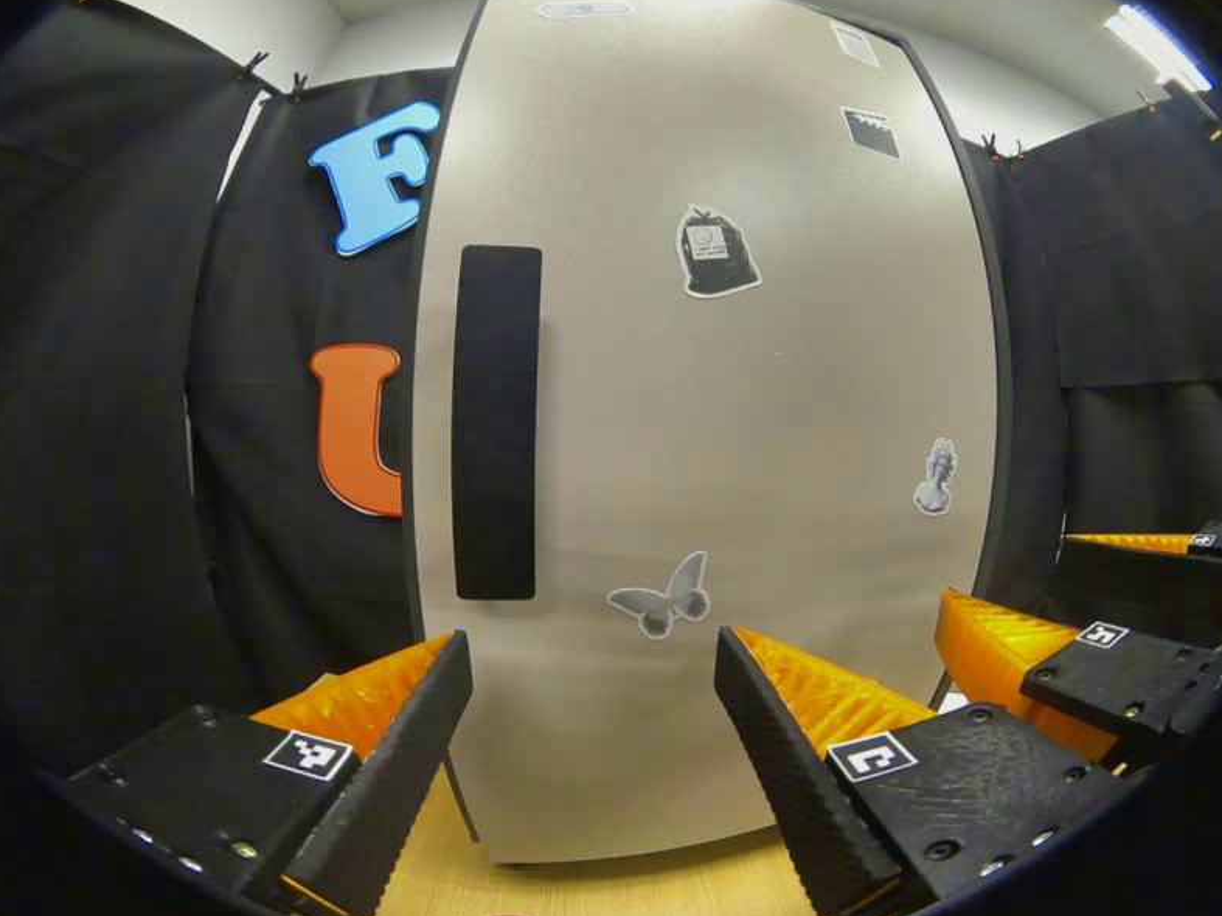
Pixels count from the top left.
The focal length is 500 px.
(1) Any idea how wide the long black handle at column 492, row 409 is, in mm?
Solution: ~38 millimetres
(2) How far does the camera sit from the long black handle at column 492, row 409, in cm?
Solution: ~22.1 centimetres
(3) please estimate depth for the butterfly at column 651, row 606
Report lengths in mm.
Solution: ~242 millimetres
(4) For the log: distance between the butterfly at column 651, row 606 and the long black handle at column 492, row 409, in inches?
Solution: ~5.5 inches
